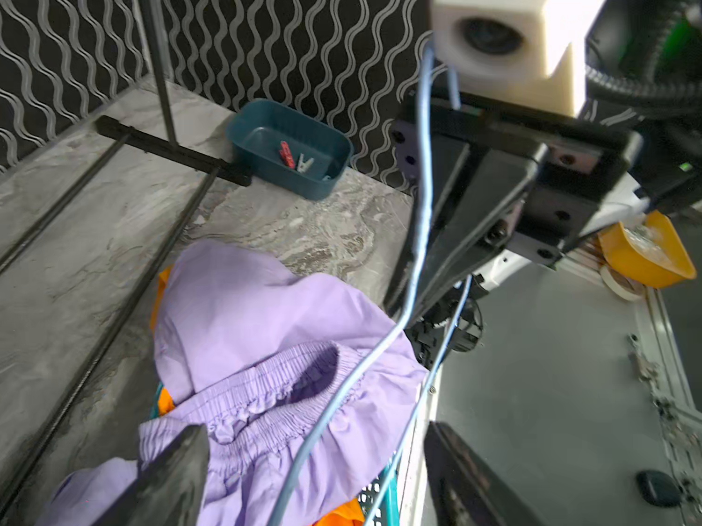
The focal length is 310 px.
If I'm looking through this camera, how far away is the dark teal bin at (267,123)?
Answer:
710 millimetres
